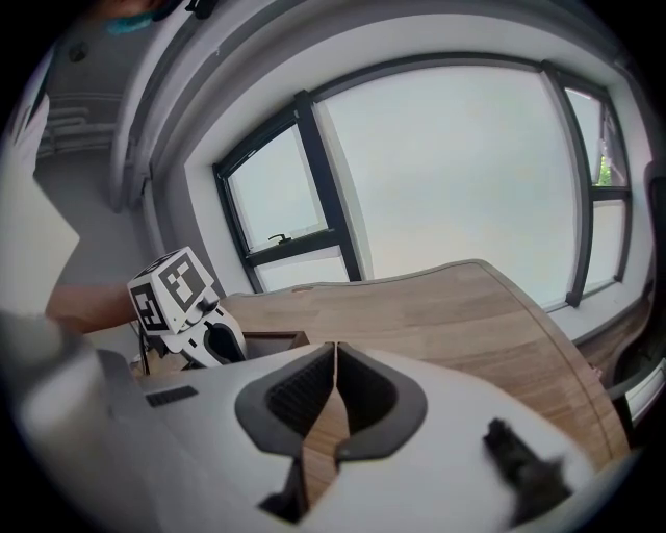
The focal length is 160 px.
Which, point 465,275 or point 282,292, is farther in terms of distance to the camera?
point 282,292

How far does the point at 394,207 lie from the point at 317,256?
56.9cm

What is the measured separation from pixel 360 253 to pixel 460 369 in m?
0.79

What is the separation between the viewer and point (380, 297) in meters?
0.42

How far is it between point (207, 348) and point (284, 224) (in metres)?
1.02

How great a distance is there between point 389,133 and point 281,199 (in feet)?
2.58

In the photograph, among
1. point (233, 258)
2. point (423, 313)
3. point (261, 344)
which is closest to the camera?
point (261, 344)

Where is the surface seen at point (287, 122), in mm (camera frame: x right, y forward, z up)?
(-295, 745, 880)

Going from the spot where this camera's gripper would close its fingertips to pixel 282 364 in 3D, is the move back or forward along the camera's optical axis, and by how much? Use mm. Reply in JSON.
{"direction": "back", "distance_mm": 34}

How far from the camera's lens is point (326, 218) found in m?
0.87

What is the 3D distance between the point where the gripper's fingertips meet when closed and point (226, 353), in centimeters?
21.3

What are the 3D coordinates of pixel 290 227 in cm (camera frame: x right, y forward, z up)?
(-31.8, 107.3, 26.9)

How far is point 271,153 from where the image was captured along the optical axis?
35.37 inches

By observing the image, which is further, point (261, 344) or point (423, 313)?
point (423, 313)

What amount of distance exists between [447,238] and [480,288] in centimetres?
58.2

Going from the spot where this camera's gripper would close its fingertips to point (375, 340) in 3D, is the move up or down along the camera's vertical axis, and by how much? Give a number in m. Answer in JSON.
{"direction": "down", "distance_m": 0.091}

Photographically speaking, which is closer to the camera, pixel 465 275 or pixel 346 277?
pixel 465 275

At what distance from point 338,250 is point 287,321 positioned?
61.2 cm

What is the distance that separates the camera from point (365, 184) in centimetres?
81.5

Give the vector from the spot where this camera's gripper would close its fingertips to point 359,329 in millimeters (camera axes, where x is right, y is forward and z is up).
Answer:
(58, 218, -86)

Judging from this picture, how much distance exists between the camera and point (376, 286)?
0.49 meters

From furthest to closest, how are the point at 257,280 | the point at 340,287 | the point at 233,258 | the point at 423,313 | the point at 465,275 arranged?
the point at 257,280 > the point at 233,258 > the point at 340,287 > the point at 465,275 > the point at 423,313

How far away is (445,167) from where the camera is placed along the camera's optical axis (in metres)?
0.64

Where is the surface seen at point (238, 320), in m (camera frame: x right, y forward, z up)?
(-0.380, 0.542, -0.215)

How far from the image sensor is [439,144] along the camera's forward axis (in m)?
0.60

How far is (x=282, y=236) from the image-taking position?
110.3cm

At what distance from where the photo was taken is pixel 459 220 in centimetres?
70.6
